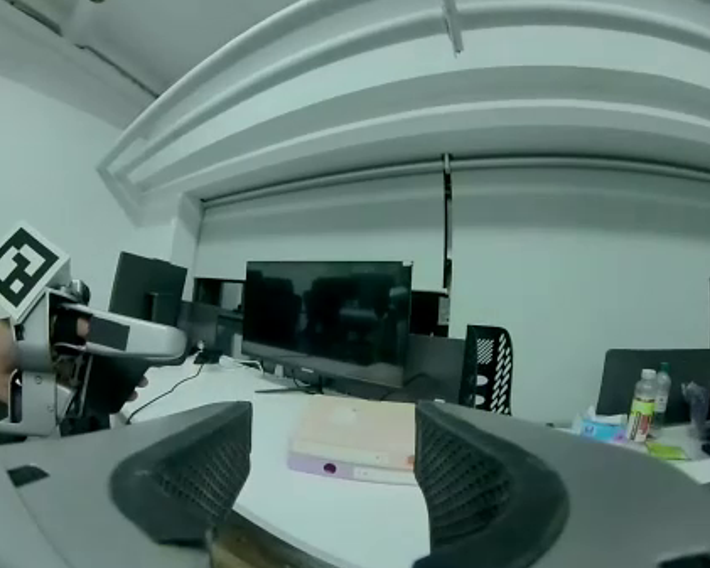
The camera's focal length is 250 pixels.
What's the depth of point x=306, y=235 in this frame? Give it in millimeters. 1358
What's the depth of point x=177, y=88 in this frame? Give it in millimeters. 863
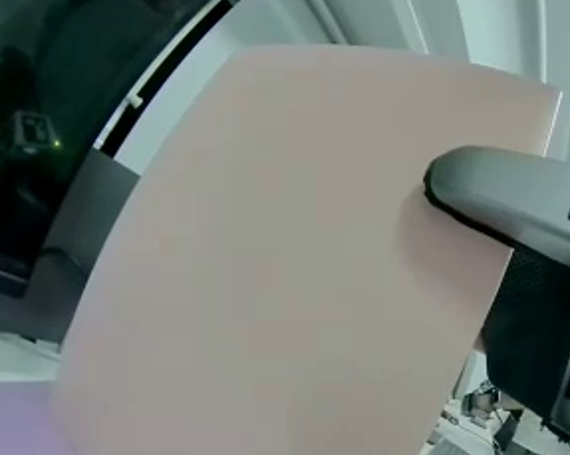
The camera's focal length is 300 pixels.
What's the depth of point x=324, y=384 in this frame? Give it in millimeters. 100
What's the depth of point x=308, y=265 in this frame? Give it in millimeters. 126
